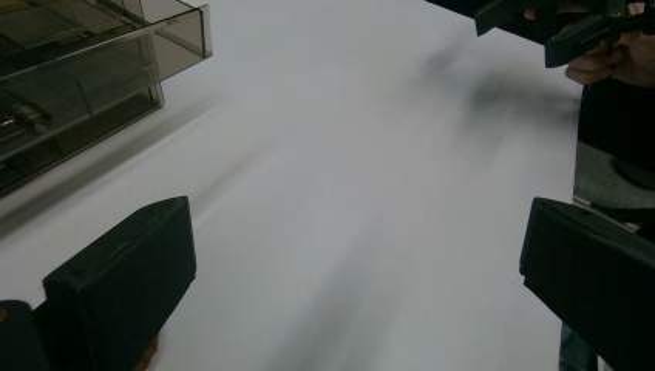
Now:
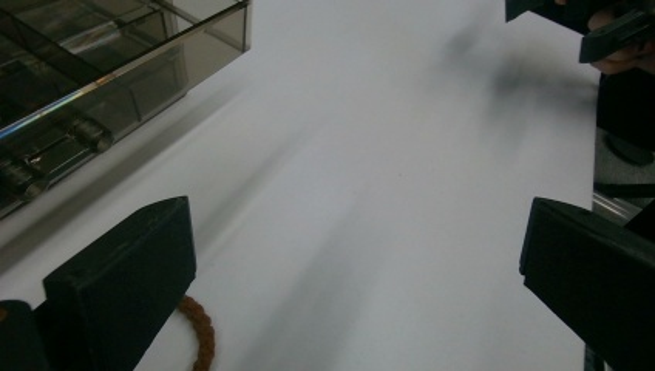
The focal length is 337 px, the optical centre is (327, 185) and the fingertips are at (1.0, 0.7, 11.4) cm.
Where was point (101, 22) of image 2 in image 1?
[66, 29]
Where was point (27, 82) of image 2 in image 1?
out of view
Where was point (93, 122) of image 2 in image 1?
[34, 107]
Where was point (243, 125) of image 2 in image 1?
[213, 136]
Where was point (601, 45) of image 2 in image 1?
[564, 49]
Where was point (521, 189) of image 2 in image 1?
[500, 197]
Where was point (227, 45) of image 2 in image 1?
[188, 51]
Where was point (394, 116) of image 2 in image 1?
[367, 128]
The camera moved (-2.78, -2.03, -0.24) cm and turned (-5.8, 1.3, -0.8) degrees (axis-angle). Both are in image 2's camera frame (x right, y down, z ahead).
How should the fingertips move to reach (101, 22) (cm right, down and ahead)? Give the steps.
Same point in image 1: (66, 29)
Lens distortion: small
Corrected for the turn = (66, 29) rotated by (5.8, -1.3, 0.8) degrees = (41, -22)
Parallax in x = 41 − 101 = -60 px
Pixels from centre = 41 − 327 = -286 px
Depth = (focal length × move right − pixels from centre × move ahead) ÷ parallax = (337 × (-2.78) − (-286) × (-0.24)) ÷ (-60) = (-936.86 − 68.64) ÷ (-60) = -1005.5 ÷ (-60) = 16.8 cm
Right of the camera ≈ -11.5 cm
Down from the camera ≈ -8.3 cm
From the fingertips = (right, down, depth) − fingertips = (-11.5, -8.3, 16.8) − (1.0, 0.7, 11.4) = (-12.5, -9.0, 5.4) cm
Between the fingers? no
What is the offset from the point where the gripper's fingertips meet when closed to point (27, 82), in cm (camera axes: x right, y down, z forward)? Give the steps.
Same point in image 1: out of view, so can't triangulate
Estimated depth ≈ 15.6 cm
Right of the camera ≈ -14.1 cm
Down from the camera ≈ -4.8 cm
From the fingertips = (right, down, depth) − fingertips = (-14.1, -4.8, 15.6) − (1.0, 0.7, 11.4) = (-15.1, -5.5, 4.2) cm
Between the fingers? no
